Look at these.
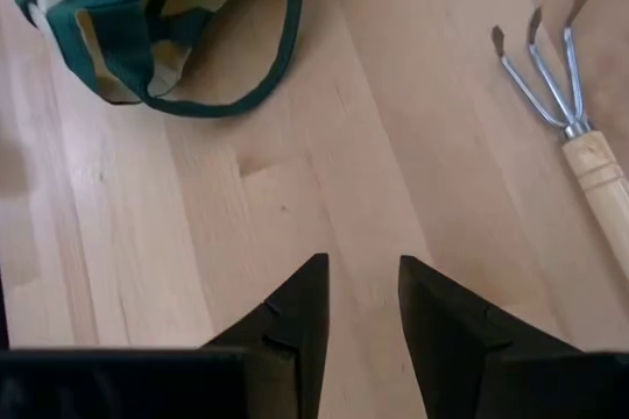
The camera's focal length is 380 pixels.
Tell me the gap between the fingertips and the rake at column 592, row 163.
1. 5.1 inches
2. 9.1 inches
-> 1
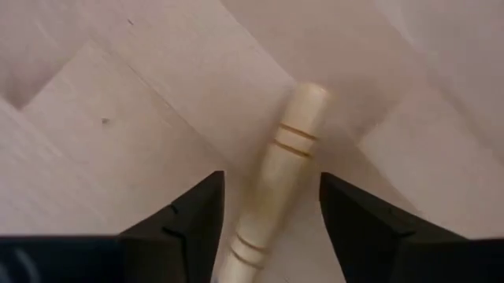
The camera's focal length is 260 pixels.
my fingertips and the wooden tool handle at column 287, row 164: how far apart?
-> 0.4 inches
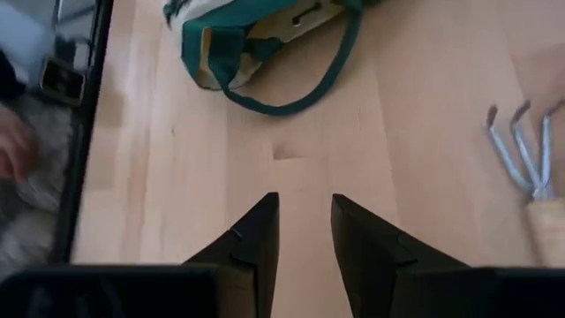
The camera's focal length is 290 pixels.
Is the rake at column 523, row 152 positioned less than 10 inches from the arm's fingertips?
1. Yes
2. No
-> 1
